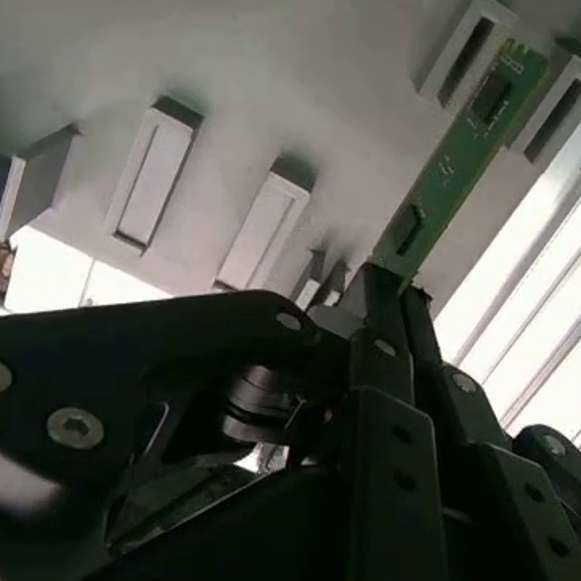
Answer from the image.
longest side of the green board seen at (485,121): 6 centimeters
